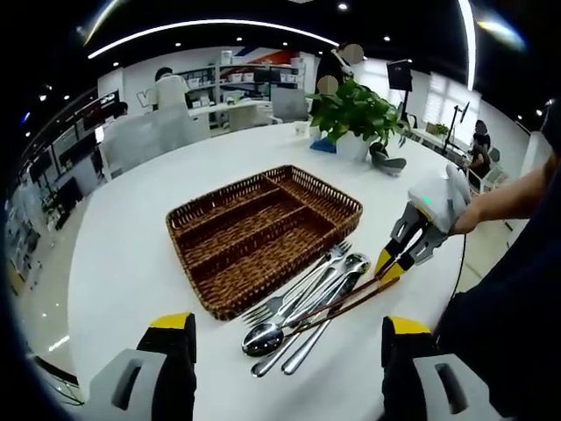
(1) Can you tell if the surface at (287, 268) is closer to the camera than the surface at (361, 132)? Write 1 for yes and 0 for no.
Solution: 1
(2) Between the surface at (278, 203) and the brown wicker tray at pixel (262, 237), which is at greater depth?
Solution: The surface at (278, 203)
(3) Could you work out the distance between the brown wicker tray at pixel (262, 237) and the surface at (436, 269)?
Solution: ~0.384 m
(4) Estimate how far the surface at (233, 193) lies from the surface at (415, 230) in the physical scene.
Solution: ~0.383 m
